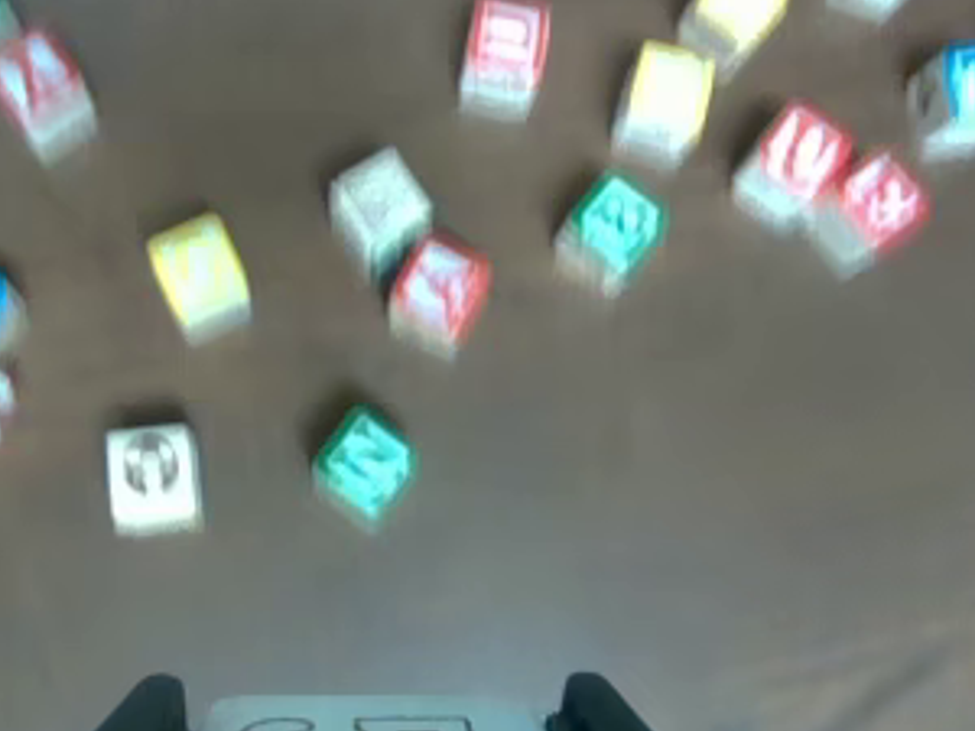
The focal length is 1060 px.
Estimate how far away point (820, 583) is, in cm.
41.3
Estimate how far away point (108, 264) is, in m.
0.432
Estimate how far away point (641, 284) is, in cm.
43.6
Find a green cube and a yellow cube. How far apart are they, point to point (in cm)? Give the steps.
Green cube: pixel (368, 459), depth ≈ 38.8 cm
Yellow cube: pixel (196, 264), depth ≈ 40.1 cm
Offset across the image ≈ 9.8 cm
Depth offset = 40.1 − 38.8 = 1.3 cm
Straight-line distance = √(offset across the image² + depth offset²) = √(9.8² + 1.3²) = 9.9 cm
